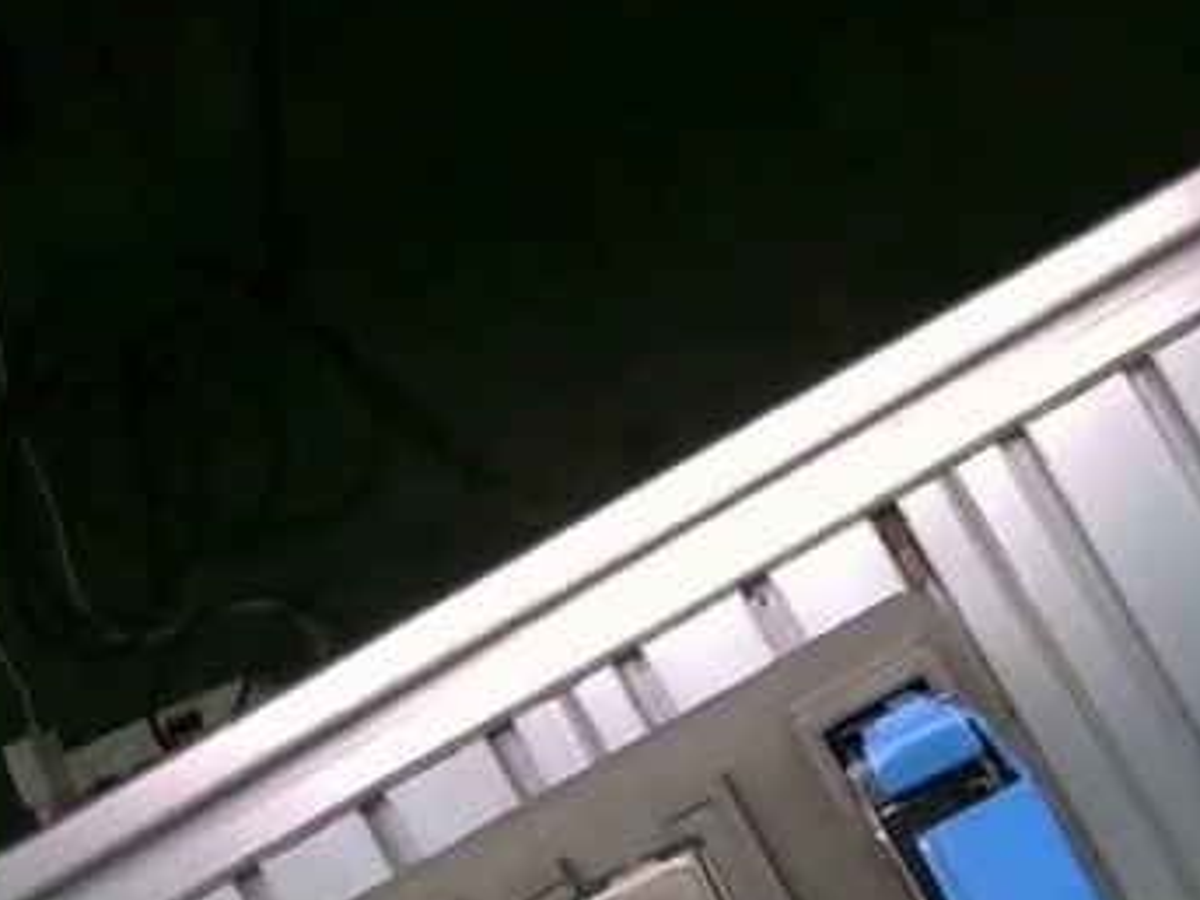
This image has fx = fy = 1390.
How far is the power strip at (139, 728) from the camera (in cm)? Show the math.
Physical span ≈ 20.6 cm
Edges: (17, 790), (236, 680)
Span in pixels = √((236 - 17)² + (790 - 680)²) = 245 px
Depth = focal length · physical span / span in pixels = 1390 · 20.6 / 245 = 116.9 cm
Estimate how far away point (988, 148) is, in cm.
121.8
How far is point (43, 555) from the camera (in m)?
1.23
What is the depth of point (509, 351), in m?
1.22
